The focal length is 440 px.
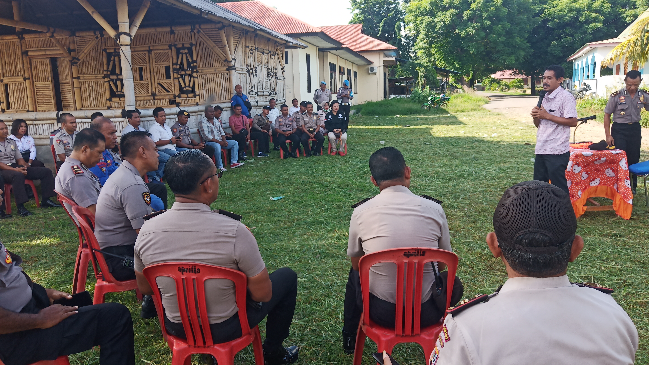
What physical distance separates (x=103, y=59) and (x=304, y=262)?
9474 mm

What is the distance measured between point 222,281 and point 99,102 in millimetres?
10849

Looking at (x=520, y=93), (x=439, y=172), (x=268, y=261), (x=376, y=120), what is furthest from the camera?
(x=520, y=93)

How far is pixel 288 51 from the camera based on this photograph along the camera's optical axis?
17.4 m

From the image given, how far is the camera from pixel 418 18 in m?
35.4

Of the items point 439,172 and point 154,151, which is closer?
point 154,151

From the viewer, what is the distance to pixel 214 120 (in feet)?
31.1

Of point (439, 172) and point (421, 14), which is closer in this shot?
point (439, 172)

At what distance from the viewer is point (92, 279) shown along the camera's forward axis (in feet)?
13.0

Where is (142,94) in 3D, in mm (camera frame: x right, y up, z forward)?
(-4691, 2261, 11297)

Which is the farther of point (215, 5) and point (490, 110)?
point (490, 110)

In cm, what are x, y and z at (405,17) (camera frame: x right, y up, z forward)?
(692, 1398, 3719)

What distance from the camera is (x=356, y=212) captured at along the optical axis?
7.95 feet

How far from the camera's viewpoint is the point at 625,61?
12508mm

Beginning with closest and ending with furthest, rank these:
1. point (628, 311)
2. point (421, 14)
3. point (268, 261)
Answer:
point (628, 311) → point (268, 261) → point (421, 14)

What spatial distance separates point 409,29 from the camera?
126ft

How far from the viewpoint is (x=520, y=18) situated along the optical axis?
34.5 m

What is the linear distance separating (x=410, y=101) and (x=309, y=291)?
23844mm

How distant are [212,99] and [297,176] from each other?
4296 millimetres

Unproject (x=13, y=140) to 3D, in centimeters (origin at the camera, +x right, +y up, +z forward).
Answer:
(-462, 62, 650)

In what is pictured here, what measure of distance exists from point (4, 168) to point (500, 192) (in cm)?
714

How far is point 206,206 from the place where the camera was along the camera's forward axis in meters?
2.18

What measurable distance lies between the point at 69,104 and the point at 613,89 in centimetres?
2190
